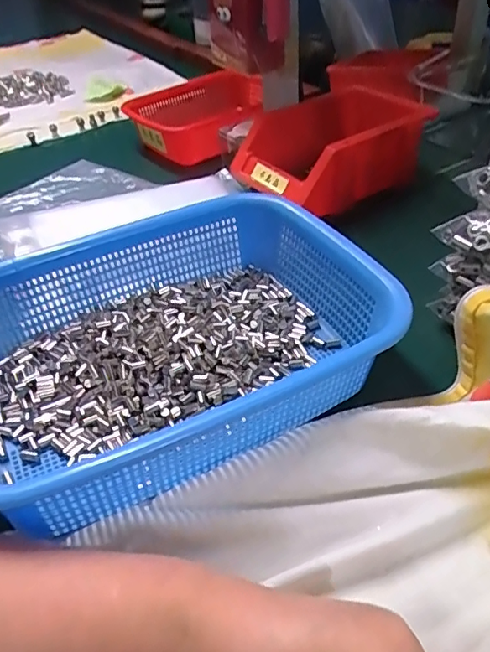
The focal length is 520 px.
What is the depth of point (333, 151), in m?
0.52
